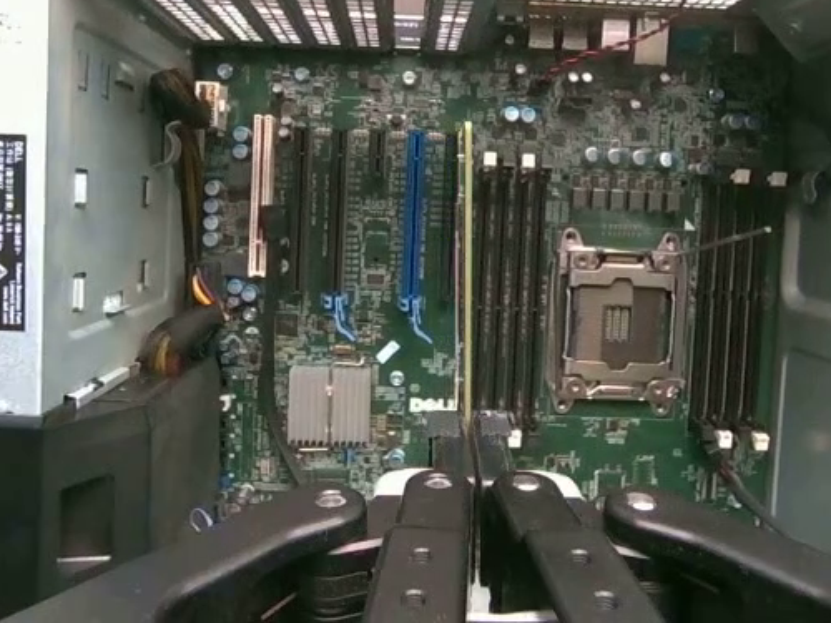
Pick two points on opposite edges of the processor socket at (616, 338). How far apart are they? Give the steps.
Actual size ≈ 8.2 cm
Opposite edges: (614, 399), (619, 251)
Size in pixels = √((619 − 614)² + (399 − 251)²) = 148 px
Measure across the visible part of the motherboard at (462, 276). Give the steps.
Actual size ≈ 30.5 cm
Opposite edges: (225, 286), (776, 265)
Size in pixels = √((776 − 225)² + (286 − 265)²) = 551 px
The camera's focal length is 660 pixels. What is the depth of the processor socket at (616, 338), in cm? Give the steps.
Distance = focal length × actual size ÷ size in pixels = 660 × 8.2 ÷ 148 = 36.6 cm
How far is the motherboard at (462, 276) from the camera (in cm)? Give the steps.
Distance = focal length × actual size ÷ size in pixels = 660 × 30.5 ÷ 551 = 36.5 cm
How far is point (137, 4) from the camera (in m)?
0.28
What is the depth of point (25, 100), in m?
0.21
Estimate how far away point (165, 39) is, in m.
0.31
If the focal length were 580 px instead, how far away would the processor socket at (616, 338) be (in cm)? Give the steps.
Distance = focal length × actual size ÷ size in pixels = 580 × 8.2 ÷ 148 = 32.1 cm
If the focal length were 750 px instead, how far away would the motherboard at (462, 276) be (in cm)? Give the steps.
Distance = focal length × actual size ÷ size in pixels = 750 × 30.5 ÷ 551 = 41.5 cm
